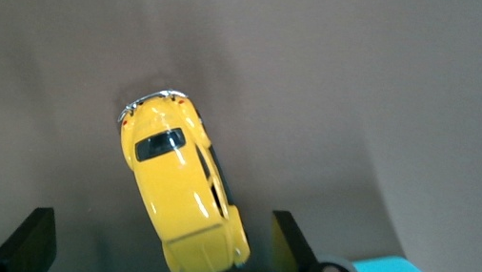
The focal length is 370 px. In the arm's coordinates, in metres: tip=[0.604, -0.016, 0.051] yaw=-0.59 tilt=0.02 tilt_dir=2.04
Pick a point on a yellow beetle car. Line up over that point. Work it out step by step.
Yellow beetle car: at (181, 187)
Where the gripper would land: (170, 194)
Offset right in the picture ~ 0.006 m
Offset up in the picture ~ 0.004 m
Picture right, in the arm's axes = (cos(yaw), sin(yaw)) = (cos(-0.59), sin(-0.59)) = (0.831, -0.556)
Picture up, in the arm's axes = (-sin(yaw), cos(yaw)) = (0.556, 0.831)
Move = offset right * picture right + offset up * picture up = 0.006 * (0.831, -0.556) + 0.004 * (0.556, 0.831) = (0.007, 0.000) m
Target = tip + move = (0.604, -0.016) + (0.007, 0.000) = (0.611, -0.016) m
Distance to move = sqrt(0.007**2 + 0.000**2) = 0.007 m
Lined up already (within 0.02 m)? 0.007 < 0.02, so yes
